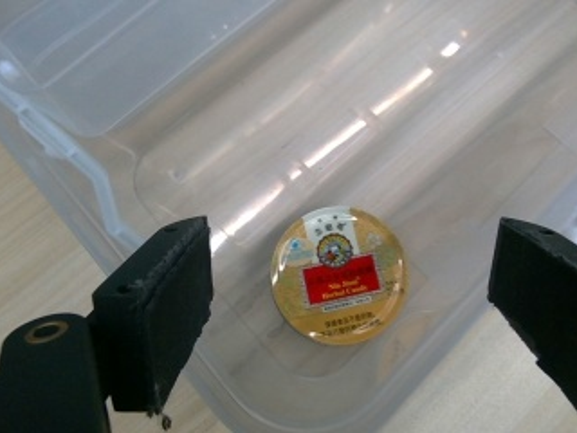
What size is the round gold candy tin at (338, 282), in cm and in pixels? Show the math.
Physical span ≈ 6.7 cm
Edges: (338, 208), (338, 343)
Span in the image = 343 - 208 = 135 px
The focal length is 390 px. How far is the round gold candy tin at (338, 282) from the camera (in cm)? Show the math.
Distance = focal length · physical span / span in the image = 390 · 6.7 / 135 = 19.4 cm
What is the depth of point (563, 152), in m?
0.241
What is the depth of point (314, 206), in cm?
23.4
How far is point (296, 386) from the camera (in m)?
0.211
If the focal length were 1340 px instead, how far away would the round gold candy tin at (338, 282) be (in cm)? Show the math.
Distance = focal length · physical span / span in the image = 1340 · 6.7 / 135 = 66.5 cm
